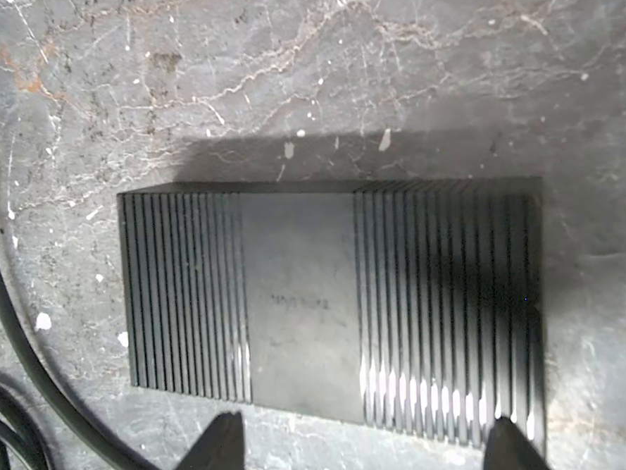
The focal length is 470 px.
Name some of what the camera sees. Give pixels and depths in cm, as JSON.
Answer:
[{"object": "ribbed switch", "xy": [332, 300], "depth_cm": 14.4}]

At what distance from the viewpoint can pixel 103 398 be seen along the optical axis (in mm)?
237

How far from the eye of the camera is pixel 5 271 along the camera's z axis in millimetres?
255

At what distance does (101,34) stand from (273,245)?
4.84 inches

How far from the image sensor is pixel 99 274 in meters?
0.226

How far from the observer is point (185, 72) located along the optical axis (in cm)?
18.5

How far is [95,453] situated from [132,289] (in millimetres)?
109

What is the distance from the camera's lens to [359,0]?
14.8 cm

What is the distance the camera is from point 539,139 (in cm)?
13.2

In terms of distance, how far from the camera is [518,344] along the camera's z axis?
0.119 metres

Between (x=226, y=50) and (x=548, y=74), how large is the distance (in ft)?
0.372

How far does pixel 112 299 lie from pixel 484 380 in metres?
0.164

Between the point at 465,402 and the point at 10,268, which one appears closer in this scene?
the point at 465,402

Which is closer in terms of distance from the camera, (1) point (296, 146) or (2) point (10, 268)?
(1) point (296, 146)

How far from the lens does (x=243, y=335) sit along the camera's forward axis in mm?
161

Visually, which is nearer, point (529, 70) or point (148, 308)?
point (529, 70)

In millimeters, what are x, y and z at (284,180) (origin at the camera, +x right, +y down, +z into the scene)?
(-10, -19, 174)

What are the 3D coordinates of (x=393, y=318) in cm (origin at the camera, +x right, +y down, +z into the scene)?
(2.3, 2.1, 13.6)
